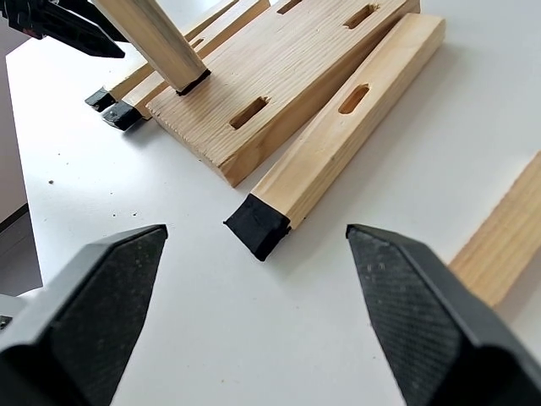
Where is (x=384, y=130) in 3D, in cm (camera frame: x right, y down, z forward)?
(8.3, -6.1, 18.0)

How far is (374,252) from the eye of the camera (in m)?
0.08

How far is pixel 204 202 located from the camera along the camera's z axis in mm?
199

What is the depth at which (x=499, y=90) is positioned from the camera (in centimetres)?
16.8

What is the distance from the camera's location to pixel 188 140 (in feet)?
0.67

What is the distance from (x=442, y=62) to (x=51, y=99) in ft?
1.64

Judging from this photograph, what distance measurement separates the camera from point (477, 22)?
0.668 feet

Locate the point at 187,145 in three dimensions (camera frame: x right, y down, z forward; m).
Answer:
(-0.067, -0.062, 0.218)

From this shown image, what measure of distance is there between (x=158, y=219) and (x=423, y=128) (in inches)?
8.00

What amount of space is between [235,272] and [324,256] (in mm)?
56

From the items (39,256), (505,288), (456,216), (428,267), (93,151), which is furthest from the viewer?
(93,151)

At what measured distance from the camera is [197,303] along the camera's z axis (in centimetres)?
16.1

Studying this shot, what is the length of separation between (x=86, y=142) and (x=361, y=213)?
307 mm

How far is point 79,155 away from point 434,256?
34.0 centimetres

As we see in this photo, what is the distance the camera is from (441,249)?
135 mm

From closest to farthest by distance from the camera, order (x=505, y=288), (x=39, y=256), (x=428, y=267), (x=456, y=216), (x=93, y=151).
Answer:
(x=428, y=267)
(x=505, y=288)
(x=456, y=216)
(x=39, y=256)
(x=93, y=151)

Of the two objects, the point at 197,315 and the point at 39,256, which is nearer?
the point at 197,315

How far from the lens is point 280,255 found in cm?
16.0

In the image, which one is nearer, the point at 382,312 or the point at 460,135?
the point at 382,312

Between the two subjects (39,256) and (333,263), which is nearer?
(333,263)

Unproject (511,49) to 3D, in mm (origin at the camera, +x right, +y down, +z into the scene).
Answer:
(177, -121, 180)

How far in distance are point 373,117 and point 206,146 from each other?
0.392 ft

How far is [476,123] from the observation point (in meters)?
0.16
